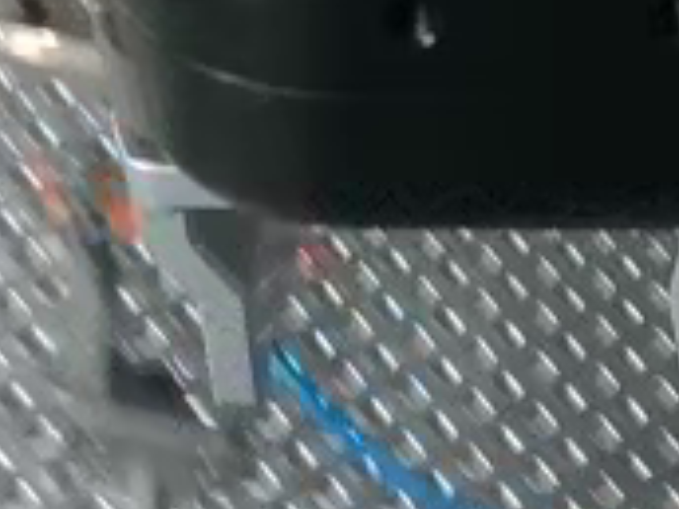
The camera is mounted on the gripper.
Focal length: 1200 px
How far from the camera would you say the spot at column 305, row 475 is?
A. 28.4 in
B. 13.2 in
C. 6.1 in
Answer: B
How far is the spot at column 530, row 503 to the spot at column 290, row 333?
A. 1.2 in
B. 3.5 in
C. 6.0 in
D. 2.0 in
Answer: B
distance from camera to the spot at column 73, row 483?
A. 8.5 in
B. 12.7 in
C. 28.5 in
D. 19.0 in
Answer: B
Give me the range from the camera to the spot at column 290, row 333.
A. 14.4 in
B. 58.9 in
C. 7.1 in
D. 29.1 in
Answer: A
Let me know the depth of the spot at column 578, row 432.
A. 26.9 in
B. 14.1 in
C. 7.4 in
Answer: B
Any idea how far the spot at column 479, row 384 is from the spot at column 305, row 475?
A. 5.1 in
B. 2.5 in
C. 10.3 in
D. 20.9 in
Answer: B
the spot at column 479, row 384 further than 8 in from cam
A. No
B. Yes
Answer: B
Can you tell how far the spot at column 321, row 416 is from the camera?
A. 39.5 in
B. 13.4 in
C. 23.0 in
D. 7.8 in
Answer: B
